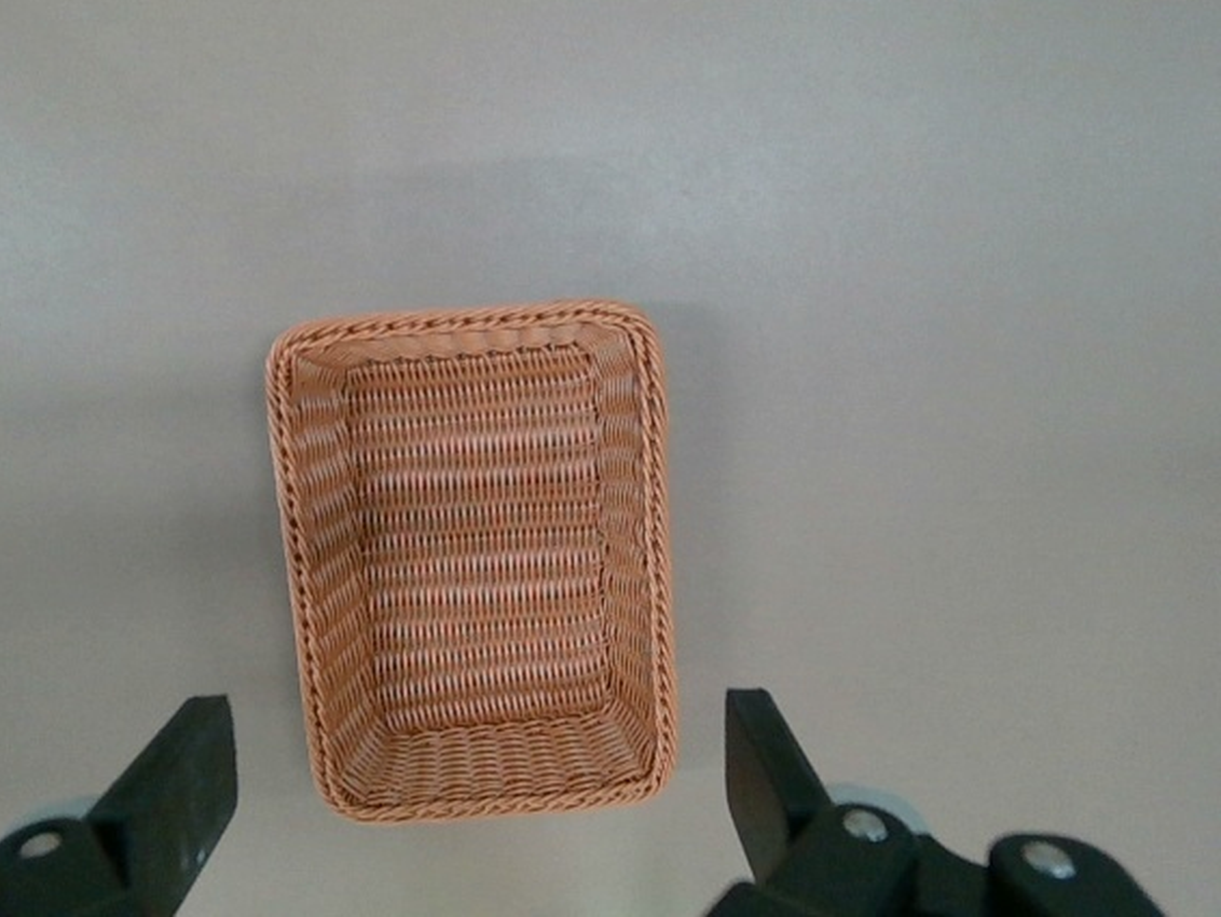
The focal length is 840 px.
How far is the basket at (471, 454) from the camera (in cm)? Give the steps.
Actual size ~ 33.1 cm
Edge pixels: (460, 311), (496, 813)
Size in the image = sqrt((496 - 460)**2 + (813 - 311)**2) = 503 px
Distance = focal length * actual size / size in the image = 840 * 33.1 / 503 = 55.3 cm
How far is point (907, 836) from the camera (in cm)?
10.2
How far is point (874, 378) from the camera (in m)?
0.575
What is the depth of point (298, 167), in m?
0.551
